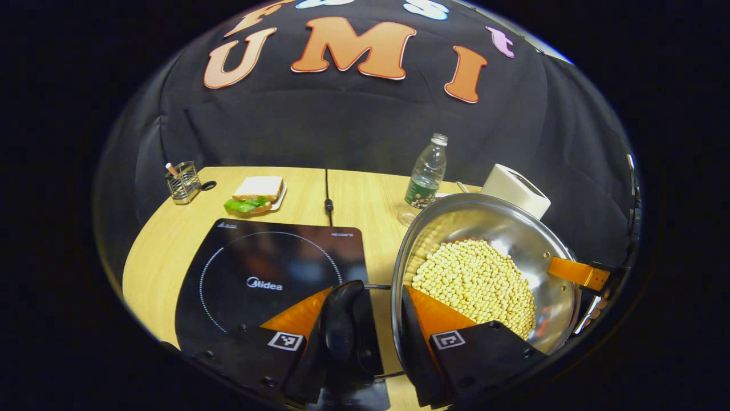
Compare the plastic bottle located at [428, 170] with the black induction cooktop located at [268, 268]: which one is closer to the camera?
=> The black induction cooktop
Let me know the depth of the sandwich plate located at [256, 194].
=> 35.4cm
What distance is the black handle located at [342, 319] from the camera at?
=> 9.4cm
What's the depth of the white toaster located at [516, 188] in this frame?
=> 35.9cm
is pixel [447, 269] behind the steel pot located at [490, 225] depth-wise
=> Nope
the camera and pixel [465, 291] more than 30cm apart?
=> Nope
